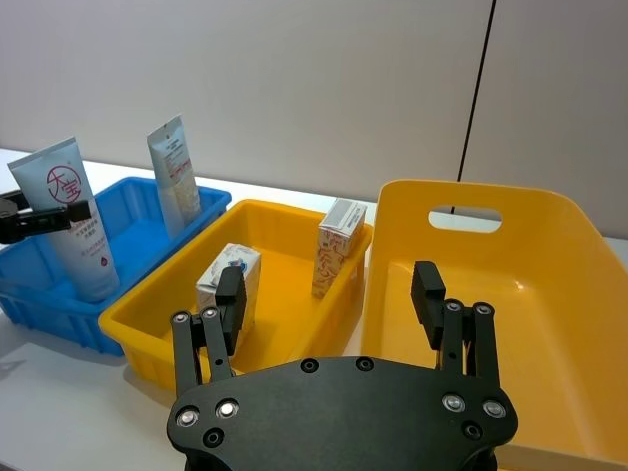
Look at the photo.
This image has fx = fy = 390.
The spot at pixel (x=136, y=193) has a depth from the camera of 21.3 inches.
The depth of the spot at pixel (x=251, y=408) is 4.3 inches.
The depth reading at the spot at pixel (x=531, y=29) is 16.3 inches.
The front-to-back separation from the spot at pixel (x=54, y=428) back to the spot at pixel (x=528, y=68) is 4.4 inches.
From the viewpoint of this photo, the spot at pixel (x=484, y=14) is 16.5 inches away.
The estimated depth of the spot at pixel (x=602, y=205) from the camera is 19.7 inches.
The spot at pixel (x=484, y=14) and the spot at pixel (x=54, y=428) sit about 22.6 inches from each other.
